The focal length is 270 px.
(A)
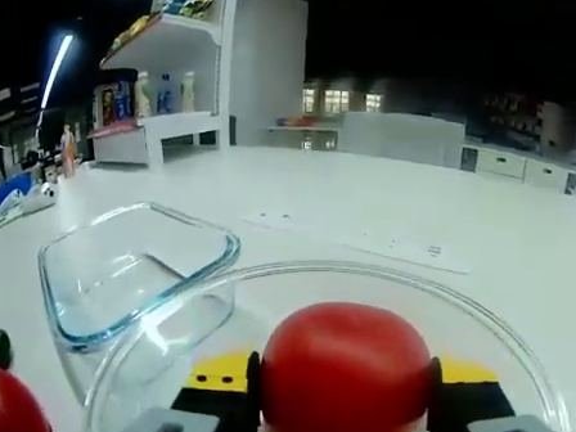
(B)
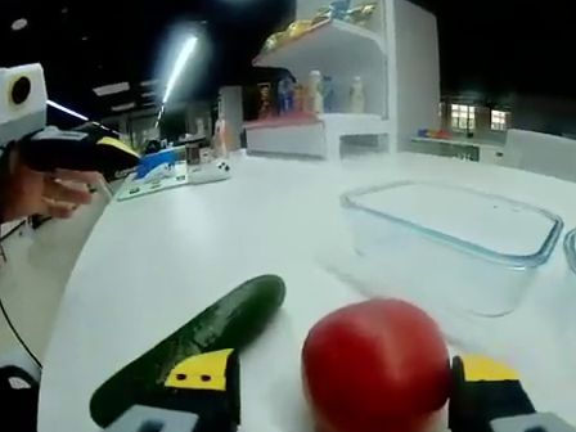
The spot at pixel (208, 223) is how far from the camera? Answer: 16.3 inches
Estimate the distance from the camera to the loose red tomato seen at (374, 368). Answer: 3.0 inches
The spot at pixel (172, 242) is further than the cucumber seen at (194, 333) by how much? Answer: 8.5 inches
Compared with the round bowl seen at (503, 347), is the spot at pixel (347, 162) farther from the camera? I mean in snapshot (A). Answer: yes
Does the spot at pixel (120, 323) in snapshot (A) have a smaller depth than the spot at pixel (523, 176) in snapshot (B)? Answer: yes
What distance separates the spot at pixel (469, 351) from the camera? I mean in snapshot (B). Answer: 4.8 inches
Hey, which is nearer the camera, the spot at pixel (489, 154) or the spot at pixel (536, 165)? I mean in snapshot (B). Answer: the spot at pixel (536, 165)
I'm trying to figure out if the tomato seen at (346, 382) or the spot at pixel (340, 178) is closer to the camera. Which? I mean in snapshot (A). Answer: the tomato seen at (346, 382)
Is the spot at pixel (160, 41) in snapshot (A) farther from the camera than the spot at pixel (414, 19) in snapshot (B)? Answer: no
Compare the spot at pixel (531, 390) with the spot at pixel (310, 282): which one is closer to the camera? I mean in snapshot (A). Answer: the spot at pixel (531, 390)
